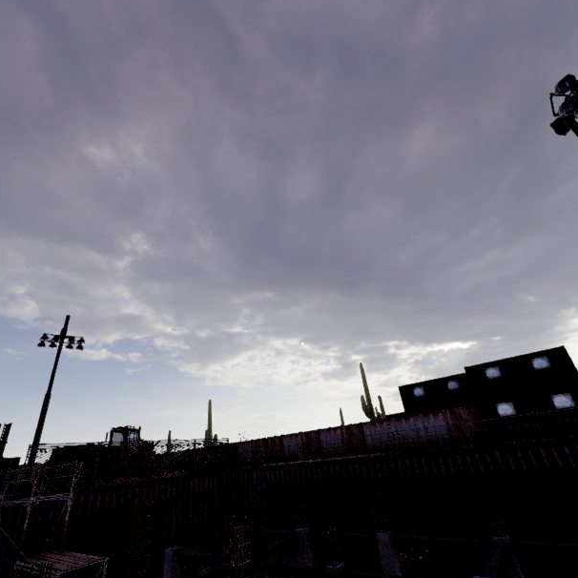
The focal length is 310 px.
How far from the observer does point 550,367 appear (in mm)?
20516

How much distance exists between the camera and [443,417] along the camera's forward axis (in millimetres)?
21033

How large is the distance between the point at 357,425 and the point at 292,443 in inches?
259

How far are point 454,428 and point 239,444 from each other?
20.0m

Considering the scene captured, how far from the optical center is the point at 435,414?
21.4 metres

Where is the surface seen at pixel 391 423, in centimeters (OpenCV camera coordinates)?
(766, 1000, 2287)

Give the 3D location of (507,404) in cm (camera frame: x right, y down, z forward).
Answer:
(1366, 716, 1925)

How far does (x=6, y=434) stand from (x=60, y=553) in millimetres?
6864

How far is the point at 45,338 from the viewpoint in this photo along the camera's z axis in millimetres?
21888

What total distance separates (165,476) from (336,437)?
13.8 meters

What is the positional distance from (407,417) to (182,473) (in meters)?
19.7

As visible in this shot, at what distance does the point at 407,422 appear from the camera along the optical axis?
2225cm

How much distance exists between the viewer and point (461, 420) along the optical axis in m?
20.4

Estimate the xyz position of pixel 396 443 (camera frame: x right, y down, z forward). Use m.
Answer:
(7.06, 10.07, 20.15)

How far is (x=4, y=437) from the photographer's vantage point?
29.9ft

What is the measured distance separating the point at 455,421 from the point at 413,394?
21.8 ft

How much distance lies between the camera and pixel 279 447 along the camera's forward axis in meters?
27.8

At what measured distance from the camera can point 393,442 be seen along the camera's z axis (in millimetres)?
22370
